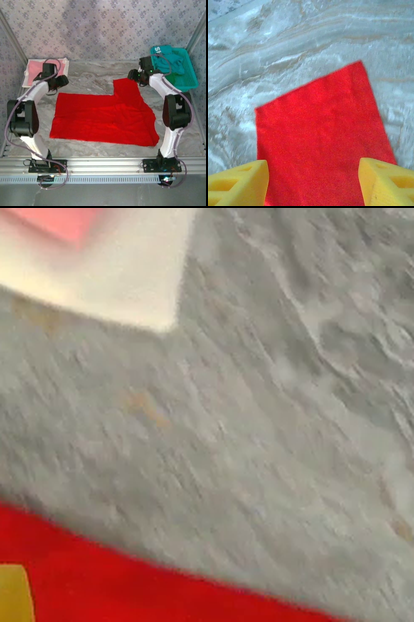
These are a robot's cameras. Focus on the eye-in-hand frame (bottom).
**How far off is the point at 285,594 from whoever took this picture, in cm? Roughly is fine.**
21

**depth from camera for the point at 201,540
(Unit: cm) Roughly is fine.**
20

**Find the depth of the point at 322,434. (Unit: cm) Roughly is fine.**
21

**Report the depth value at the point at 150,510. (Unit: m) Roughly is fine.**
0.20

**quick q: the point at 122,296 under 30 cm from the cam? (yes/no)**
Yes.

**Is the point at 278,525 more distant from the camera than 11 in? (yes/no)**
No.

